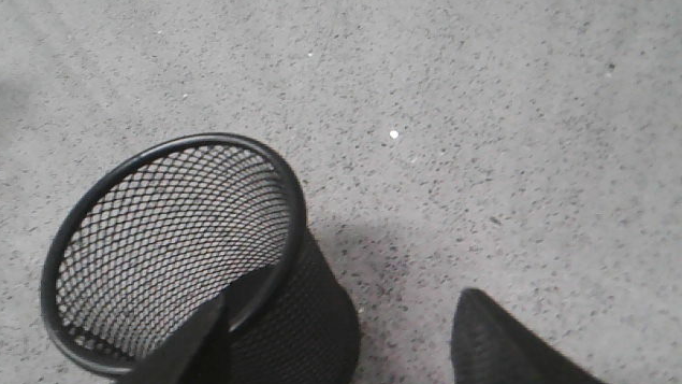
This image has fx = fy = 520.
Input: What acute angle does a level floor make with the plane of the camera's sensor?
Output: approx. 40°
